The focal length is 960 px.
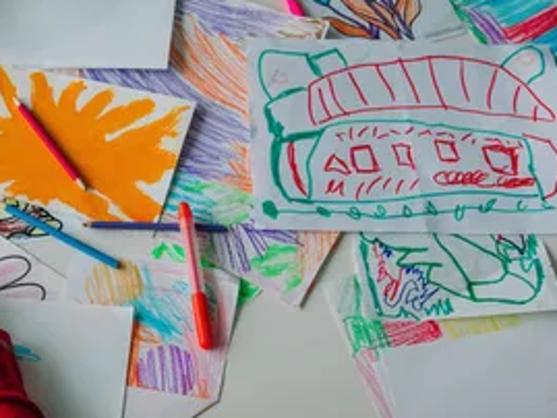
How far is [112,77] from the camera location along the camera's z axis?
92 centimetres

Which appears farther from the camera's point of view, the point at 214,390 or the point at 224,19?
the point at 224,19

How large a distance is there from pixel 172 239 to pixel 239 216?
0.06 meters

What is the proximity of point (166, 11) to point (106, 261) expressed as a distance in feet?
0.95

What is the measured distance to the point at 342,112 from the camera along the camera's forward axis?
924 mm

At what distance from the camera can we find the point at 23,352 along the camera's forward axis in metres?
0.76

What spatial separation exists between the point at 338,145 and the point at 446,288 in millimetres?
166

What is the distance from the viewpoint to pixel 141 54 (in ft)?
3.06

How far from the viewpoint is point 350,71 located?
0.95 meters

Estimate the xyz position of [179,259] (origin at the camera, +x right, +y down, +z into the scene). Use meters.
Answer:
(-0.09, 0.04, 0.82)

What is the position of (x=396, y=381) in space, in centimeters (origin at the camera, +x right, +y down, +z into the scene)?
(9, 14, 79)

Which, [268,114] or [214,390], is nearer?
[214,390]

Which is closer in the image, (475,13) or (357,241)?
(357,241)

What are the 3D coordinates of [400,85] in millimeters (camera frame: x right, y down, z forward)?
(114, -117, 947)

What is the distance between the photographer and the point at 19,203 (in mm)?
829

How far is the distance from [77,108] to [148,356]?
0.26 m

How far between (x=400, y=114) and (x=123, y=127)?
0.26 m

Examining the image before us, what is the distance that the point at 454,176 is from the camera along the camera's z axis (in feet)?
2.96

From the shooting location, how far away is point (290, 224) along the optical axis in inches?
33.7

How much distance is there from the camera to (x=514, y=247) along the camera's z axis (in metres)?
0.87

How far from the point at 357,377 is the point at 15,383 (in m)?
0.28
